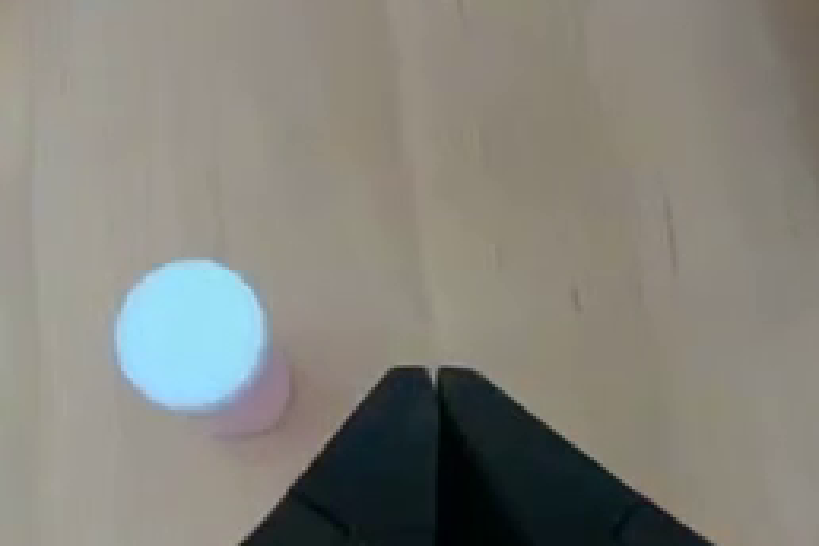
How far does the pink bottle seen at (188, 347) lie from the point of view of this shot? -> Approx. 17.7 centimetres.
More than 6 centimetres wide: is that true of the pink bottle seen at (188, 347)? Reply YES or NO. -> NO.
